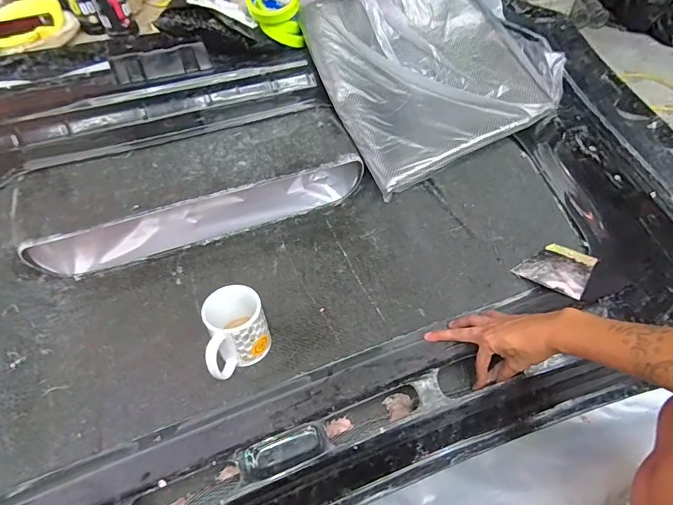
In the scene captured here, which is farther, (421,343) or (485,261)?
(485,261)

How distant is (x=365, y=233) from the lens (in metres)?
0.813

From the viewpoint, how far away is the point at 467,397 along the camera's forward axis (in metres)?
0.558

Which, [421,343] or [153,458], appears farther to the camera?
[421,343]

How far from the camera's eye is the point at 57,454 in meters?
0.564

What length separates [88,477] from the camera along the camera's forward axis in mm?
527

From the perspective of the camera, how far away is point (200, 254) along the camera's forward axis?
797mm

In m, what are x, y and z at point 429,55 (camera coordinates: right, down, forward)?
(0.192, -0.393, 0.881)

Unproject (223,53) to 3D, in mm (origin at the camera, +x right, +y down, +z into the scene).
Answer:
(-210, -375, 860)

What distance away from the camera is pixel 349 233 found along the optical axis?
2.681 feet

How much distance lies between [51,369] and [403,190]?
63.2 cm

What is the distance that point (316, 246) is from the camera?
80.4 centimetres

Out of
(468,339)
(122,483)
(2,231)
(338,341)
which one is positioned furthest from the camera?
(2,231)

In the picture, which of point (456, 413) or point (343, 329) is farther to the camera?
point (343, 329)

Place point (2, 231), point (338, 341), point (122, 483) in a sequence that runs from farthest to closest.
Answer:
point (2, 231) > point (338, 341) > point (122, 483)

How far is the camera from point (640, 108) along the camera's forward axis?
79.6cm

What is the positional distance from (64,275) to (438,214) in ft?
2.165

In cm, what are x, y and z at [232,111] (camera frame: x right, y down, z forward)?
(-19.6, -26.7, 86.0)

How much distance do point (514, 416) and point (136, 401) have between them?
1.751 ft

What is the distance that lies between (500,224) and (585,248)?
14.9 cm

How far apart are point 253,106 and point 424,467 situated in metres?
0.708

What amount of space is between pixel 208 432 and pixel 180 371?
12.8 centimetres

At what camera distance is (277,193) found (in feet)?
2.848
